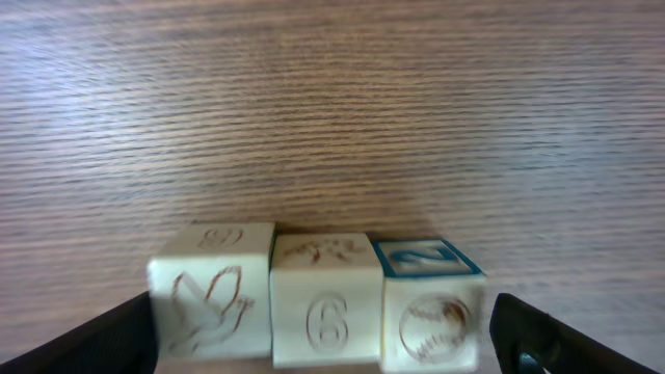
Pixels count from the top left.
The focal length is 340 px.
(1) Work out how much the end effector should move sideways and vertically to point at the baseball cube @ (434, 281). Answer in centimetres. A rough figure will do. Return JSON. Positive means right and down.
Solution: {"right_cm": 3, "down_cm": -1}
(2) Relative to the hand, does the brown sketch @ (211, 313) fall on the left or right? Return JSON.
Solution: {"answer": "left"}
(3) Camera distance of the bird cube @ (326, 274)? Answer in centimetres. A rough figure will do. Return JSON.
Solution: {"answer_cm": 9}
